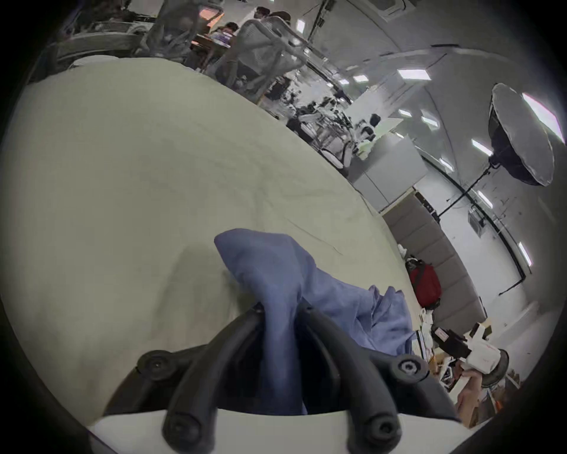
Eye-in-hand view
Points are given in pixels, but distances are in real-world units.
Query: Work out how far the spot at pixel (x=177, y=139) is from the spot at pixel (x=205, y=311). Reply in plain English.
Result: The estimated distance from the spot at pixel (x=205, y=311) to the spot at pixel (x=177, y=139) is 9.6 inches.
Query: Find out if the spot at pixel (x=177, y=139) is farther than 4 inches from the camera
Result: yep
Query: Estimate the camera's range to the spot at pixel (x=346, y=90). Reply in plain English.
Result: The scene depth at the spot at pixel (x=346, y=90) is 206.2 inches.
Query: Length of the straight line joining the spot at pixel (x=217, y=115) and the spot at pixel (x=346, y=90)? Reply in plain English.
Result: The actual distance between the spot at pixel (x=217, y=115) and the spot at pixel (x=346, y=90) is close to 308.9 inches.
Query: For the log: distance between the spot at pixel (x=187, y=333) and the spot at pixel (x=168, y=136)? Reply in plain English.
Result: In the real scene, the spot at pixel (x=187, y=333) and the spot at pixel (x=168, y=136) are separated by 10.2 inches, point to point.
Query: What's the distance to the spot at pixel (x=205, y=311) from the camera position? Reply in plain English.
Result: The camera sees the spot at pixel (x=205, y=311) at a depth of 4.5 inches.
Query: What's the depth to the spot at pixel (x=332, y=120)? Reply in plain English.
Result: The distance from the camera to the spot at pixel (x=332, y=120) comes out to 121.5 inches.
